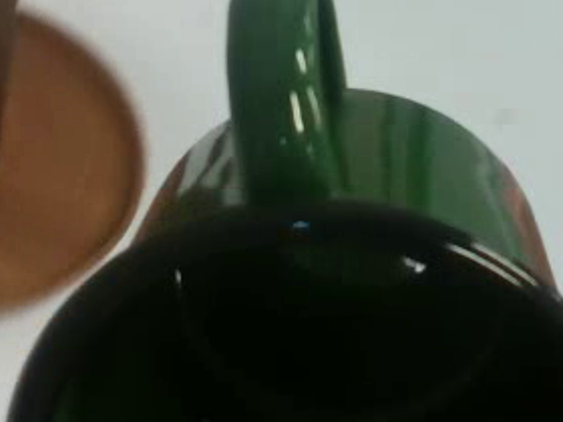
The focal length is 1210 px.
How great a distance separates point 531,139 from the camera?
618 millimetres

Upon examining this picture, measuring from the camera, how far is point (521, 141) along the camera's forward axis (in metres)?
0.616

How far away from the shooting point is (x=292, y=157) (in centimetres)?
14.7

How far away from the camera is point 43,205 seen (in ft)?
1.687

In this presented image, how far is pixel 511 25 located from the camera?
0.650 metres

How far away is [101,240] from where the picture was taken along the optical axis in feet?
1.686

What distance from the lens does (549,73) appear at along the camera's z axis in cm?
64.2

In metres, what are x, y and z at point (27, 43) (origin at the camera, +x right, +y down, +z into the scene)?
(-0.112, -0.075, 0.549)

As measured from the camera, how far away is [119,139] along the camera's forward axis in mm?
541

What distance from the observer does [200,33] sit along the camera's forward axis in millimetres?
589
